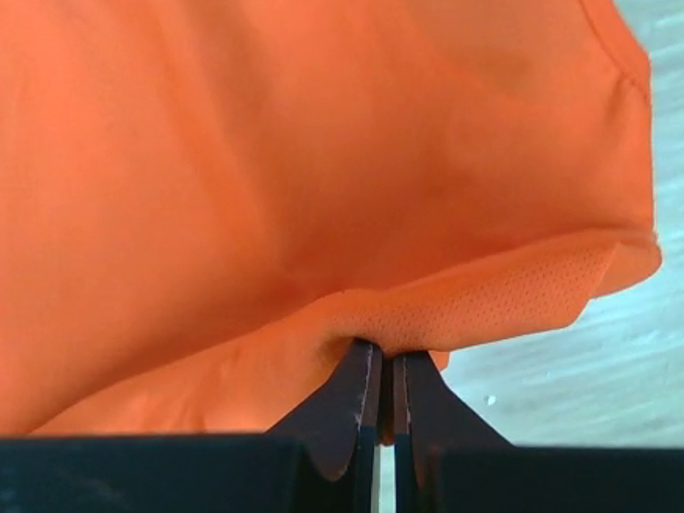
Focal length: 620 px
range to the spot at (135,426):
27.7 centimeters.
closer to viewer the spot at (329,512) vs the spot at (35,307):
The spot at (329,512).
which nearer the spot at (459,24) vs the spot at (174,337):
The spot at (459,24).
